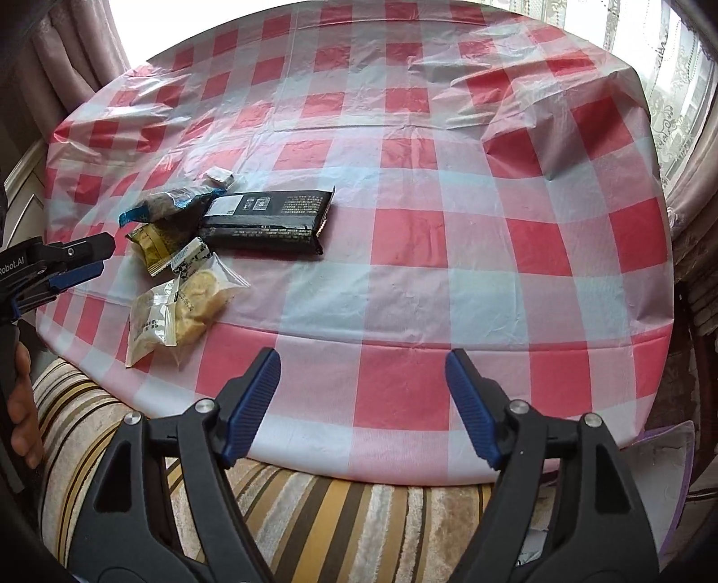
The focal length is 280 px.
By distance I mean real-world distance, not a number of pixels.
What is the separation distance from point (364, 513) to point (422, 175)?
0.855 feet

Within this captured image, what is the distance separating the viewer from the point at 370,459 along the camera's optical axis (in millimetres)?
132

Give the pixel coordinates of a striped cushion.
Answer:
(314, 516)

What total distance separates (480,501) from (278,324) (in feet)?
0.570

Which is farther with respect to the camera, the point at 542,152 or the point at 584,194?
the point at 542,152

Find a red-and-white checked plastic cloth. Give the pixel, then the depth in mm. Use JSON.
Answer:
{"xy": [404, 233], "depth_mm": 209}

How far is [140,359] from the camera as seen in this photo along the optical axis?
16.8 centimetres

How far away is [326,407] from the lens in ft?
0.495

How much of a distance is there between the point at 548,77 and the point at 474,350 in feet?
0.960

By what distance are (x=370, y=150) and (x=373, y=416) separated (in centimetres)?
24.4

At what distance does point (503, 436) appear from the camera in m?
0.063

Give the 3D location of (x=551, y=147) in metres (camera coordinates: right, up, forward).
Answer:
(0.185, 0.129, 0.203)

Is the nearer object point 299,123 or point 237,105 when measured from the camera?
point 299,123

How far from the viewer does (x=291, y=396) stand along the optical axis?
155 millimetres

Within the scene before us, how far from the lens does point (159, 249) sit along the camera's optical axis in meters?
0.193

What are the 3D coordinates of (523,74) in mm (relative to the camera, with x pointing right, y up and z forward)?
(184, 236, 213)

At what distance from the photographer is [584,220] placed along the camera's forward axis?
18.9 cm

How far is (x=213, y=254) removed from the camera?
202mm

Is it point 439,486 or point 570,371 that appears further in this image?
point 570,371
